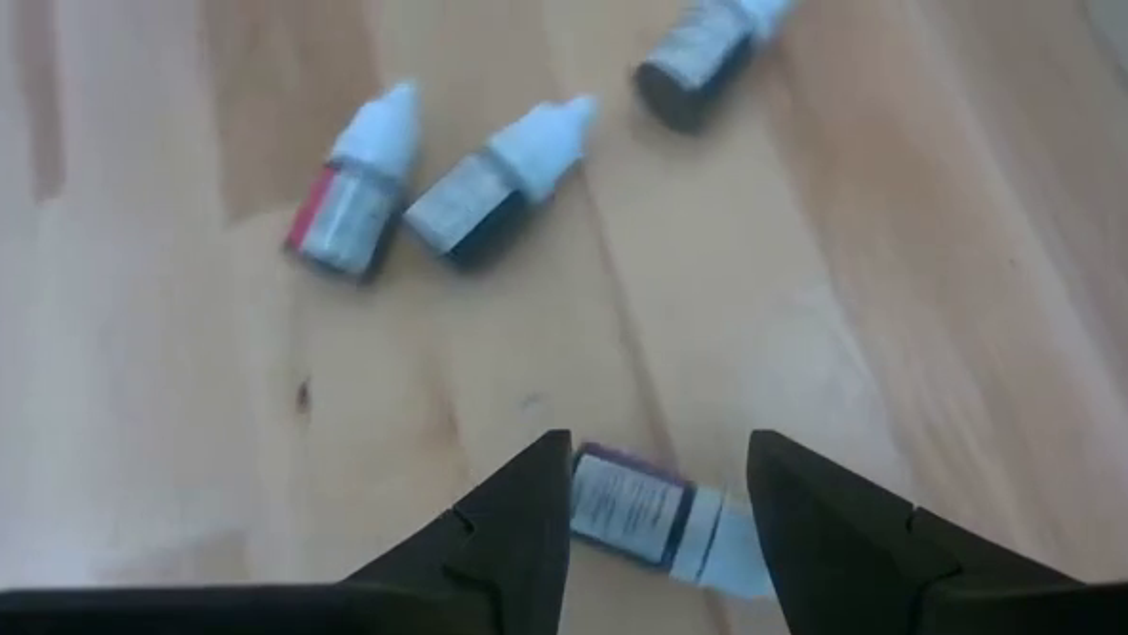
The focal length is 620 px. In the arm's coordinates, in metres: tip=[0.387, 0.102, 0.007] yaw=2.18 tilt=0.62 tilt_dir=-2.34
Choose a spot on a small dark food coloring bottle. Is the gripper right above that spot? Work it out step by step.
Small dark food coloring bottle: at (648, 515)
Going straight down, the gripper lands at: (665, 459)
Error right in the picture ≈ -0.003 m
Error up in the picture ≈ -0.011 m
Picture right, in the arm's axes = (cos(yaw), sin(yaw)) = (cos(2.18), sin(2.18)) = (-0.572, 0.820)
Picture up, in the arm's axes = (-sin(yaw), cos(yaw)) = (-0.820, -0.572)
Move = error right · picture right + error up · picture up = -0.003 · (-0.572, 0.820) + (-0.011) · (-0.820, -0.572) = (0.011, 0.004) m
Target = tip + move = (0.387, 0.102) + (0.011, 0.004) = (0.398, 0.106) m
Distance to move = √(0.011² + 0.004²) = 0.012 m
Lined up (within 0.02 m)? 0.012 < 0.02, so yes
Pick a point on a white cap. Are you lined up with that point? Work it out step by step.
White cap: at (538, 143)
Going straight down, the gripper lands at: (665, 459)
Error right in the picture ≈ -0.025 m
Error up in the picture ≈ 0.065 m
Picture right, in the arm's axes = (cos(yaw), sin(yaw)) = (cos(2.18), sin(2.18)) = (-0.572, 0.820)
Picture up, in the arm's axes = (-sin(yaw), cos(yaw)) = (-0.820, -0.572)
Move = error right · picture right + error up · picture up = -0.025 · (-0.572, 0.820) + 0.065 · (-0.820, -0.572) = (-0.039, -0.058) m
Target = tip + move = (0.387, 0.102) + (-0.039, -0.058) = (0.348, 0.044) m
Distance to move = √((-0.039)² + (-0.058)²) = 0.070 m
Lined up (within 0.02 m)? 0.070 ≥ 0.02, so no
